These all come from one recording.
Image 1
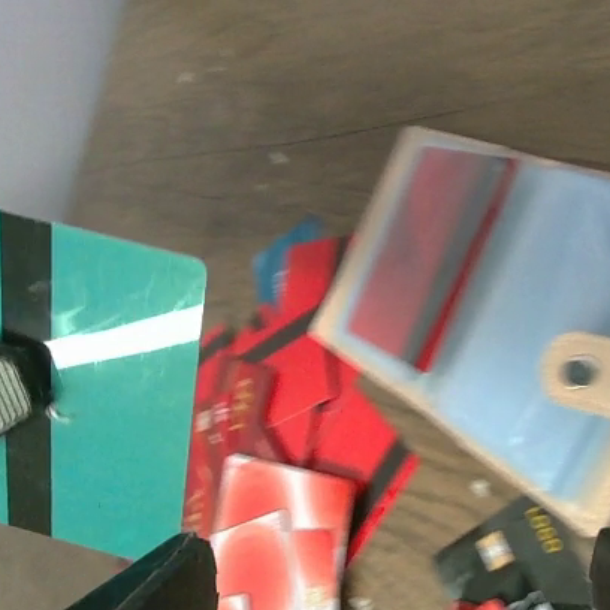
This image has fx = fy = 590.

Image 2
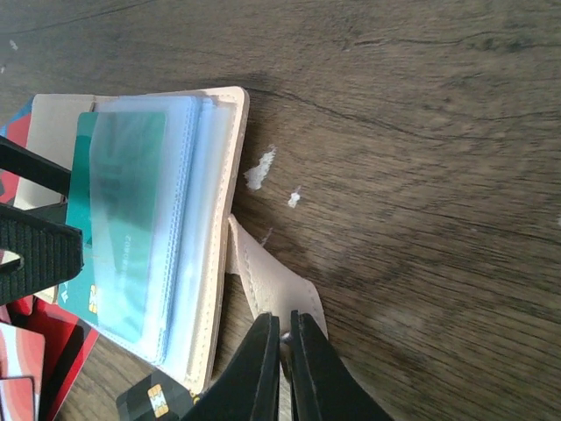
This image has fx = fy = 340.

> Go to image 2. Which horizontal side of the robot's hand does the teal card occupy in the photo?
left
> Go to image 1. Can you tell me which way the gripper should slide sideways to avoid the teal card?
right
